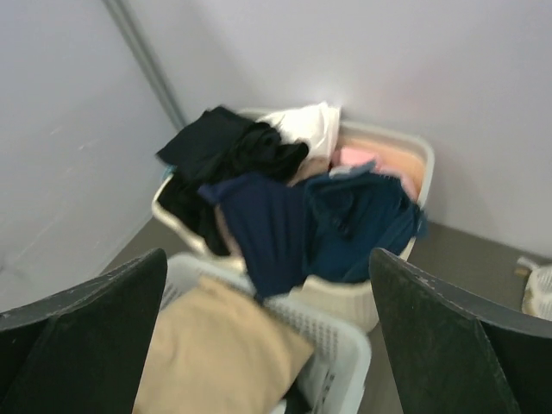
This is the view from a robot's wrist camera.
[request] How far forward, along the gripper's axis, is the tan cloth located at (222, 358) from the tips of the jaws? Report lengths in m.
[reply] 0.055 m or so.
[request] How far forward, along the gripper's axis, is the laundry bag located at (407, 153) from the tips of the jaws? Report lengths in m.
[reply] 0.289 m or so.
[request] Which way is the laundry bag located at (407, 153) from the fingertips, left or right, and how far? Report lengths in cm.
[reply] For the laundry bag located at (407, 153): 19.2 cm to the right.
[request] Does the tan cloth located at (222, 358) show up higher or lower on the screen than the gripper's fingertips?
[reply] The tan cloth located at (222, 358) is lower in the photo.
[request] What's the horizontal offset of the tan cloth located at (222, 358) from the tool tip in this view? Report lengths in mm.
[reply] Roughly 66 mm to the left.
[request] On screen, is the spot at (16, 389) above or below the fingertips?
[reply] The spot at (16, 389) appears below the fingertips in the frame.
